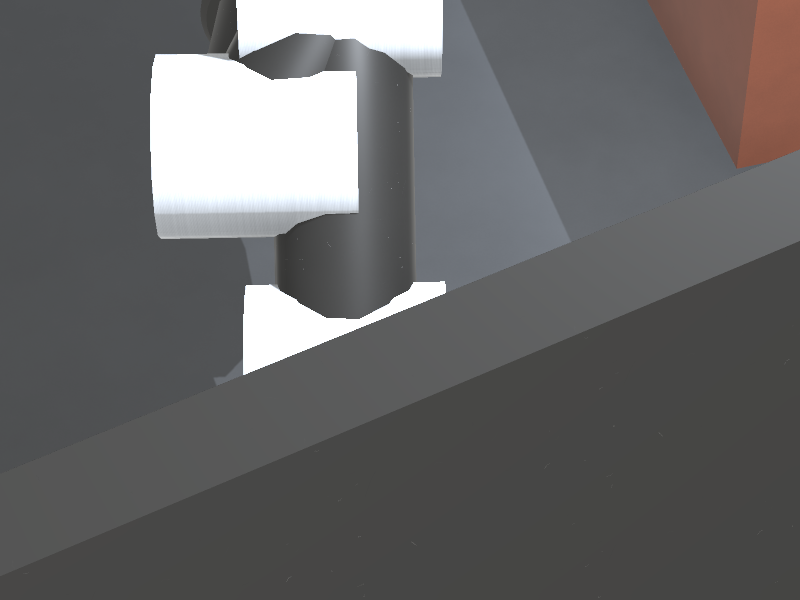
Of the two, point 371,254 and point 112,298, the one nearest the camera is point 371,254.
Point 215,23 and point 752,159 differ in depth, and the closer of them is point 215,23.
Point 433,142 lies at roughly 135 cm from the camera.
